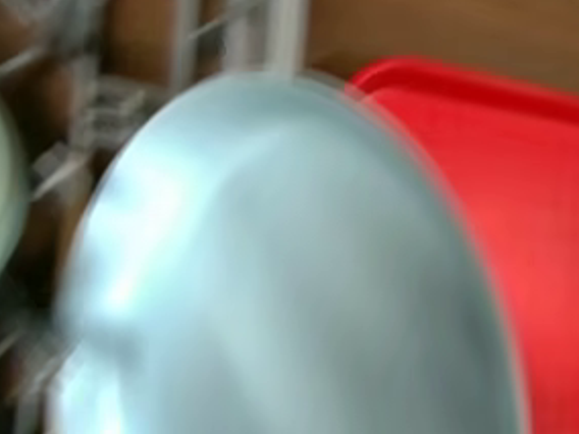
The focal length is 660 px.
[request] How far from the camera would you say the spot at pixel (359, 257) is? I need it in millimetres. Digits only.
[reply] 172
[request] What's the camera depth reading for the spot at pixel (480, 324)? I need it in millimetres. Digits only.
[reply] 141
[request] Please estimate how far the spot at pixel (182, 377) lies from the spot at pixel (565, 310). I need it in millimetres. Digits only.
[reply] 261
